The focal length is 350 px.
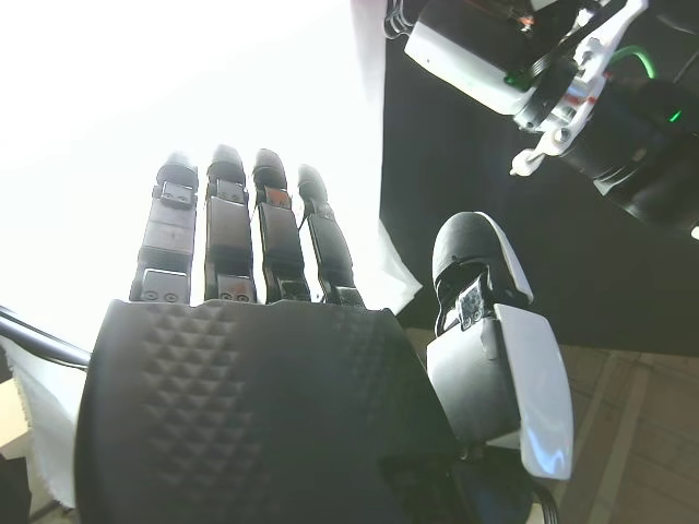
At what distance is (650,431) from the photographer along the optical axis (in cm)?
158.1

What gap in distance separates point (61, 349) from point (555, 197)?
0.86 metres

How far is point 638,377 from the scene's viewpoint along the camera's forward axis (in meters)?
1.76

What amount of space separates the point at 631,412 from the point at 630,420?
0.155 feet

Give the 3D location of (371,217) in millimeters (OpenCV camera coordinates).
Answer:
(41, -126, 693)

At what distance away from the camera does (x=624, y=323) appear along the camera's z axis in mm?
816

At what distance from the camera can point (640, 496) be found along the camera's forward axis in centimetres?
145.4

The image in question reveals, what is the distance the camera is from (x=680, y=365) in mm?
1686

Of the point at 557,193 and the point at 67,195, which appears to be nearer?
the point at 67,195

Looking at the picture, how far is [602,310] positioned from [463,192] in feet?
1.49

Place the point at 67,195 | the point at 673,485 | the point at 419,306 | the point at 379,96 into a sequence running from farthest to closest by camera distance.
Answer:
1. the point at 673,485
2. the point at 419,306
3. the point at 379,96
4. the point at 67,195

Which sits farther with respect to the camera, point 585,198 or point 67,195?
point 585,198

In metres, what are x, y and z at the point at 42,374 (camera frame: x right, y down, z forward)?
(-0.330, 0.100, 0.353)

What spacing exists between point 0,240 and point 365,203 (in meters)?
0.52

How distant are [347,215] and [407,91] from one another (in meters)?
0.25

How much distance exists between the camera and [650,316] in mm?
791

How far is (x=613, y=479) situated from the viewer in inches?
60.04

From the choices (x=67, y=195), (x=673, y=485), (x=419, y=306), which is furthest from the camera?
(x=673, y=485)

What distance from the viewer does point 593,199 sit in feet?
2.34

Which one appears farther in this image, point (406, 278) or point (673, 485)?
point (673, 485)

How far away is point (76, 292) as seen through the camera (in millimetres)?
355

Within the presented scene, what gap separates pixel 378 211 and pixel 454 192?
182mm

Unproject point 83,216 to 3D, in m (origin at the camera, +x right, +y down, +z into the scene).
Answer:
(-0.271, -0.065, 0.340)
